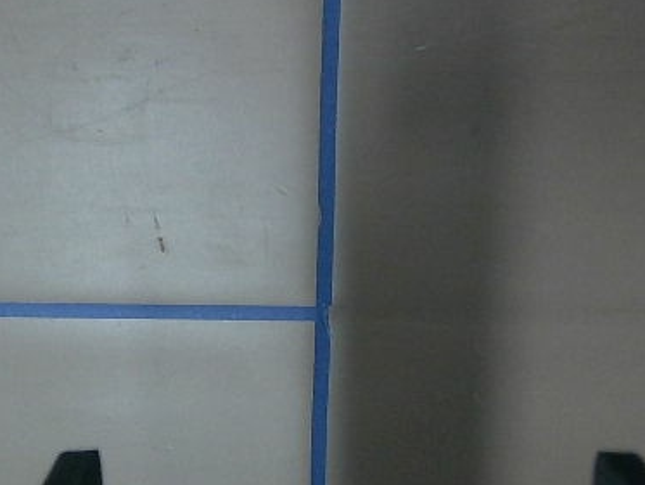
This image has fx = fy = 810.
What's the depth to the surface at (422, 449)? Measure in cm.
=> 53.9 centimetres.
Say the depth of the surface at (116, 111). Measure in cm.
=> 46.7 centimetres.
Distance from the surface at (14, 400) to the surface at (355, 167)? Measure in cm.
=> 26.9 centimetres.
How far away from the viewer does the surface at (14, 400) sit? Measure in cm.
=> 52.2 centimetres.
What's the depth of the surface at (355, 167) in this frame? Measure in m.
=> 0.480 metres.
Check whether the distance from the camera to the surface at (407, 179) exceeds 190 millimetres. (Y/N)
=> Y.
